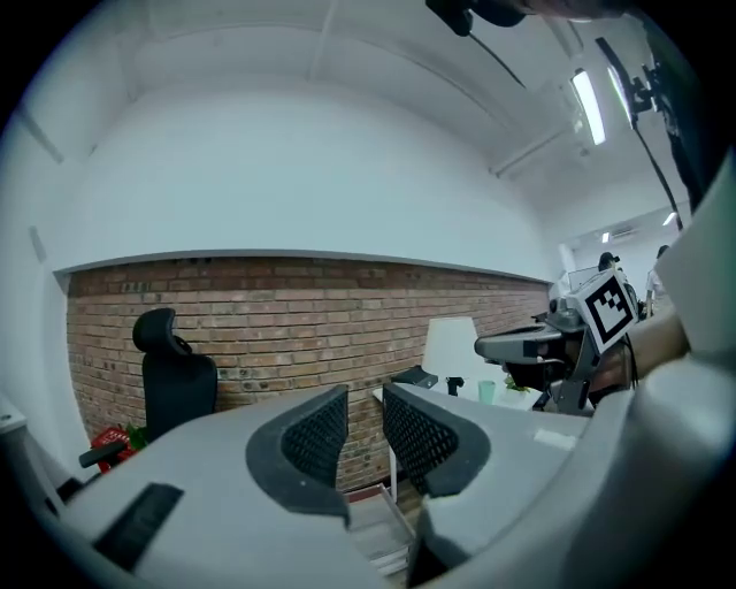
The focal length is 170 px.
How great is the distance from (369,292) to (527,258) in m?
2.091

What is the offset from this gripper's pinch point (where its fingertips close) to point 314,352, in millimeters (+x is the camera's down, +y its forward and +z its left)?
(211, 684, 264)

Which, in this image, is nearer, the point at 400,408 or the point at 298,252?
the point at 400,408

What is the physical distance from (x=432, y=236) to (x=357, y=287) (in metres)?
0.561

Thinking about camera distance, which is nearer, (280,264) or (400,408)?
(400,408)

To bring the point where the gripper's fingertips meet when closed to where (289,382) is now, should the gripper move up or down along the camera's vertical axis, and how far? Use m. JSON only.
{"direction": "down", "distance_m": 0.344}

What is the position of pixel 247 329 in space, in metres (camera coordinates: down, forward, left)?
(0.146, 0.691, 0.543)

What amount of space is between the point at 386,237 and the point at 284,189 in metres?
0.548

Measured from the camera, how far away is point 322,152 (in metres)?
0.780

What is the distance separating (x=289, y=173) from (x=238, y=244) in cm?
42.7

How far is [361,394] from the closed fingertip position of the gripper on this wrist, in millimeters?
871

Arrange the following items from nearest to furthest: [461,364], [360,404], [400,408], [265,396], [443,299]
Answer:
[400,408]
[461,364]
[265,396]
[360,404]
[443,299]

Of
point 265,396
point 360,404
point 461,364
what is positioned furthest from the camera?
point 360,404

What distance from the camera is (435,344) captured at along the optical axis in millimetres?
538

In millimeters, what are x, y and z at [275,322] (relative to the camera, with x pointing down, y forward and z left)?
(117, 745, 427)

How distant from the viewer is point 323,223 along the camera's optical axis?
2.434 feet

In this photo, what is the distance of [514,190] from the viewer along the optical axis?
6.274 feet

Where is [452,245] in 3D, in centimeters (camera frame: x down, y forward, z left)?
(-34.3, 106.6, -55.7)

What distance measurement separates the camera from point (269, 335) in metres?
0.726

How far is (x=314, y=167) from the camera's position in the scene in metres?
0.754

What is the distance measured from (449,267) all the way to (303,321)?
0.974 m

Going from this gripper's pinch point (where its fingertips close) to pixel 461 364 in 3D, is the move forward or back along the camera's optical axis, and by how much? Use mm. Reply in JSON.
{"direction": "forward", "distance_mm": 361}

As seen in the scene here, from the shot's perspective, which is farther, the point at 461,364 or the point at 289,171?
the point at 289,171

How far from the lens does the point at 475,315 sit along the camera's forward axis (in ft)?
4.236

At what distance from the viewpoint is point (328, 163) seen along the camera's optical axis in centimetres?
78.5

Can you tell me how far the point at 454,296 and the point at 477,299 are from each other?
305 mm

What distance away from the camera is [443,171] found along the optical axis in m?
1.173
